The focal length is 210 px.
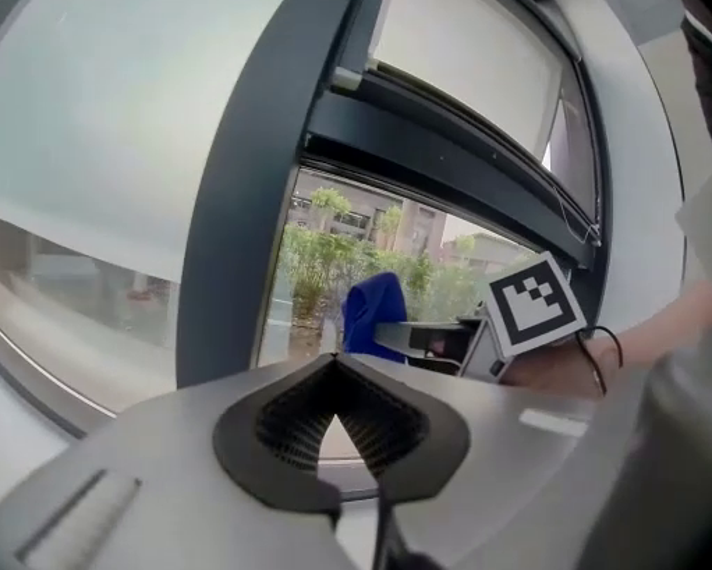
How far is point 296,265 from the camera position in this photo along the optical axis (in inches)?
14.01

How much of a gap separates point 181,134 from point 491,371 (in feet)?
1.412

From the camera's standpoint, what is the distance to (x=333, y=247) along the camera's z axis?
0.367 metres

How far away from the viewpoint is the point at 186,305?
16.9 cm

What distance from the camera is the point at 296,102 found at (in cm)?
14.7

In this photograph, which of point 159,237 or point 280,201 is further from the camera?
point 159,237

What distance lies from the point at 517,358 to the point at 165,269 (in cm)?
40.5

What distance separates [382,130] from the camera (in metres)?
0.213

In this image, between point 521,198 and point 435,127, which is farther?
point 521,198

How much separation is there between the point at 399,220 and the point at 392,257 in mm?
74

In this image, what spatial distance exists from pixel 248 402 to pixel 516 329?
0.167 meters

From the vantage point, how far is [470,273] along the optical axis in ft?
1.620

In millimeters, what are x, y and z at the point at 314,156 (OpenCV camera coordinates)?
(-54, -171, 245)

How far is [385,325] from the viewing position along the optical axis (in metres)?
0.230

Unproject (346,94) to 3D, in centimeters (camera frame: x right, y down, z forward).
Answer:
(-0.7, -22.6, 19.0)

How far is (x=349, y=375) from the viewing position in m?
0.100

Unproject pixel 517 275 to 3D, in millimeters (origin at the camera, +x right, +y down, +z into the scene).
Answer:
(126, -4, 145)

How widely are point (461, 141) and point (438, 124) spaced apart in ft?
0.151

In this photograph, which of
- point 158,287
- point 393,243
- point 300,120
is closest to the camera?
point 300,120

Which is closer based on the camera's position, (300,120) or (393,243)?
(300,120)

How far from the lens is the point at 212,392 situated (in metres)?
0.065

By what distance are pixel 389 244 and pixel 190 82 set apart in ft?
1.421

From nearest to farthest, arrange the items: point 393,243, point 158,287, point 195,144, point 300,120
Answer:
1. point 300,120
2. point 195,144
3. point 158,287
4. point 393,243
